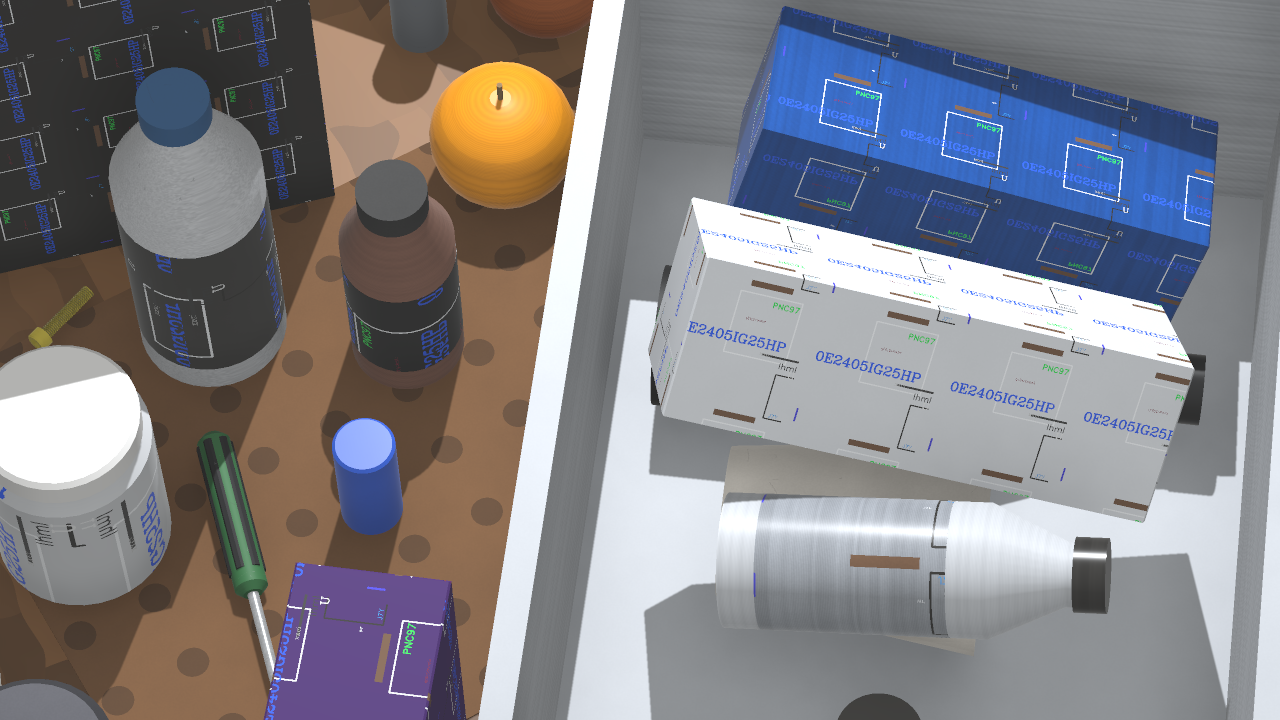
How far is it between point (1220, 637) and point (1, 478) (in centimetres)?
50.8

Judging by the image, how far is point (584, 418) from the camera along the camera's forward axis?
1927 mm

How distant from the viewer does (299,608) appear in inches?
63.85

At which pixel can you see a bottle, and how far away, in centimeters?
[897,567], 183.1 centimeters

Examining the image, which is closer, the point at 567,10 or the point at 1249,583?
the point at 1249,583

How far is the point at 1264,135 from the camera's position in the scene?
201.5cm

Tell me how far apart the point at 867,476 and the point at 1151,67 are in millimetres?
227

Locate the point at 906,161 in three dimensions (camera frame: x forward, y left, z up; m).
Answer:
(1.923, -0.110, 0.082)

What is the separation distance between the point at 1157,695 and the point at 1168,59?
0.268 m

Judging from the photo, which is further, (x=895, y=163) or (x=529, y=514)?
(x=895, y=163)

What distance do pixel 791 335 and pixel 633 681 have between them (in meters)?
0.193

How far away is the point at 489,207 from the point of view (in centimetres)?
204.8

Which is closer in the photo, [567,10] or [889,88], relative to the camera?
[889,88]

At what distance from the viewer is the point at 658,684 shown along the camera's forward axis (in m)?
1.943

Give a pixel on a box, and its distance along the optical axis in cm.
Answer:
(918, 361), 183.8 cm

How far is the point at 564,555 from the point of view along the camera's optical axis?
6.232 ft

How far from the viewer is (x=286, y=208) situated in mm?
2068

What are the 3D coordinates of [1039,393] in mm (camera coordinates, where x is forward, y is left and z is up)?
(1847, -158, -13)

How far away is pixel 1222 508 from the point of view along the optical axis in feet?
6.500
